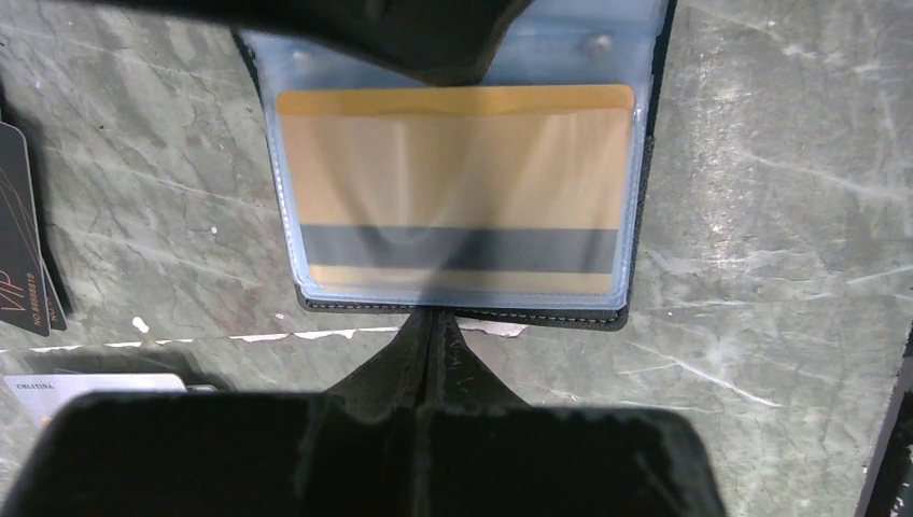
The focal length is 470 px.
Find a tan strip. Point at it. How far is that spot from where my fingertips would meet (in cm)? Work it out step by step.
Where the fingertips would meet: at (436, 316), depth ≈ 14.9 cm
Tan strip: at (407, 279), depth ≈ 13.2 cm
Ahead = object depth - fingertip depth = 13.2 - 14.9 = -1.7 cm
Right of the fingertips ≈ -0.7 cm
Down from the fingertips ≈ -1.2 cm
Distance = sqrt(ahead^2 + right^2 + down^2) = sqrt((-1.7)^2 + (-0.7)^2 + (-1.2)^2) = 2.2 cm
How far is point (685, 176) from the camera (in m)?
0.121
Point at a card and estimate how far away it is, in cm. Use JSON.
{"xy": [24, 298], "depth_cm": 17.1}
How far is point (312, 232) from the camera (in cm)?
12.8
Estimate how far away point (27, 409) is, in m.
0.198
